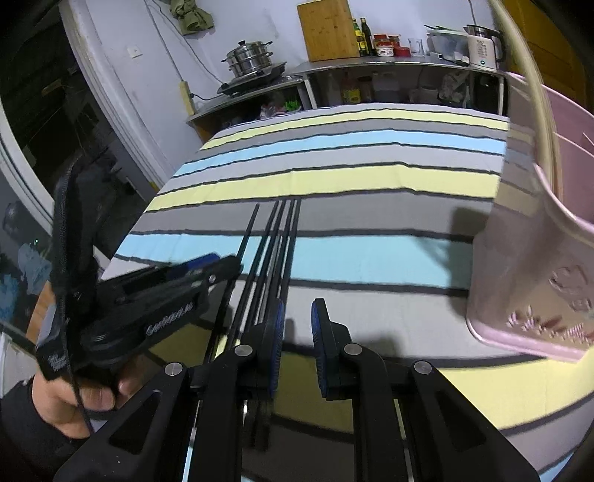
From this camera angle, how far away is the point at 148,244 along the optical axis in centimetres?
29.2

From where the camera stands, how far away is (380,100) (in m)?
1.089

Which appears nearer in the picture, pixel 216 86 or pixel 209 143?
pixel 209 143

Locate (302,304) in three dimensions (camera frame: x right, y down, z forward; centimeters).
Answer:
(0.5, 4.2, 16.6)

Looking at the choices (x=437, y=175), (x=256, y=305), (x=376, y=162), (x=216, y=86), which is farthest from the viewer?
(x=216, y=86)

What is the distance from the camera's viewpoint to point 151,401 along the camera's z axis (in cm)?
4.8

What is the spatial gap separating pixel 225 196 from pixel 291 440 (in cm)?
28.6

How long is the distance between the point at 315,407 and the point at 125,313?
0.121 m

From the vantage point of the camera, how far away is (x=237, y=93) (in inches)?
39.73

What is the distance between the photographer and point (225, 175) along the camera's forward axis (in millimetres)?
338

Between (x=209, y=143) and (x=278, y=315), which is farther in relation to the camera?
(x=209, y=143)

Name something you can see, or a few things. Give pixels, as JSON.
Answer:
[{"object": "holder", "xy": [535, 282]}]

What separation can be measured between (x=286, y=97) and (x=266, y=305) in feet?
3.810

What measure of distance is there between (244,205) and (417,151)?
228 mm

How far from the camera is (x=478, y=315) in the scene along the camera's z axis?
4.23 inches

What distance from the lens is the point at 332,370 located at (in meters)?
0.071

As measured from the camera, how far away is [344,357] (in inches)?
2.90

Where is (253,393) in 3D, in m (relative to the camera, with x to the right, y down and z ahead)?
(-0.014, 0.048, 0.063)
